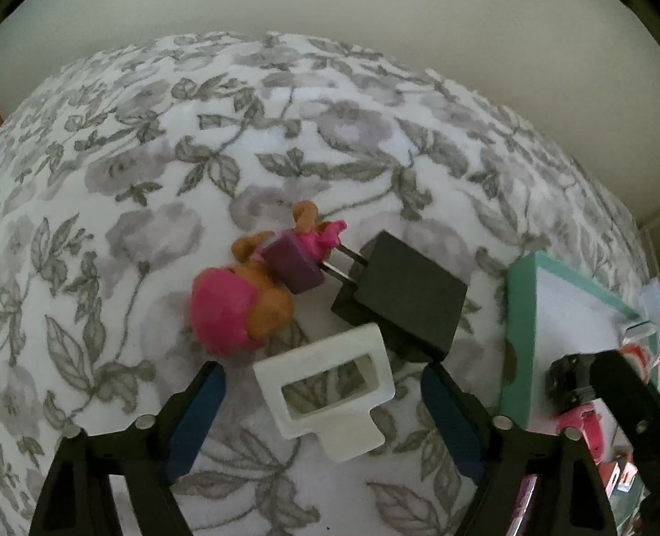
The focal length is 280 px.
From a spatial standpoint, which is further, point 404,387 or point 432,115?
point 432,115

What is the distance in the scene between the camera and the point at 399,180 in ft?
0.57

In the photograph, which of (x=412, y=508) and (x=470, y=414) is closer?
(x=470, y=414)

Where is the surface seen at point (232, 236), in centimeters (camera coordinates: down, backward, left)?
(-1.7, -14.5, 5.2)

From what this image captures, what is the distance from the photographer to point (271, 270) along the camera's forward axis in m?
0.11

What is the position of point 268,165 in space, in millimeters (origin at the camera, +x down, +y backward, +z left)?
(-65, -166, 38)

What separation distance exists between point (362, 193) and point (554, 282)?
15.2cm

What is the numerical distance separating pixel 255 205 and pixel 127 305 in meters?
0.09

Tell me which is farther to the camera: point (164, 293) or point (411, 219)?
point (411, 219)

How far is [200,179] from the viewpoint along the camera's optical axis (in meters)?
0.16

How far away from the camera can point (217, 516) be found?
0.279 ft

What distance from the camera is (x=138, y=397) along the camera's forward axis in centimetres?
10.3

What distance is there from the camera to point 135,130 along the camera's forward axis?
17.2 centimetres

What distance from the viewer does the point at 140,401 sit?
10.2cm

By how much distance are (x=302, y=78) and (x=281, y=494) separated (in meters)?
0.31

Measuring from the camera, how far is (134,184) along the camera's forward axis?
0.15 m

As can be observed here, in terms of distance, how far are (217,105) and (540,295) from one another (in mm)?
286

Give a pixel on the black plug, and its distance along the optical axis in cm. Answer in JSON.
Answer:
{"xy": [404, 296], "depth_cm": 10.8}
